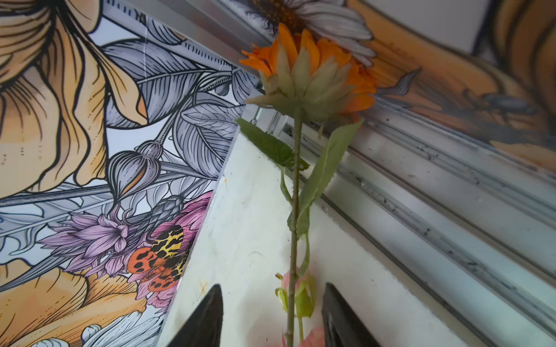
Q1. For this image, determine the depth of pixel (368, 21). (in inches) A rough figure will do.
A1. 3

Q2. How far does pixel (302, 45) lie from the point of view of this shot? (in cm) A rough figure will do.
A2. 12

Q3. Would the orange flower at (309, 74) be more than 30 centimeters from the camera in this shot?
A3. nope

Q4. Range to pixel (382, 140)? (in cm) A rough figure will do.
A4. 16

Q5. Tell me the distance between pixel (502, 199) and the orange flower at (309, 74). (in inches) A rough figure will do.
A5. 5

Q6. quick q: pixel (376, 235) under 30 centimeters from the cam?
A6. yep

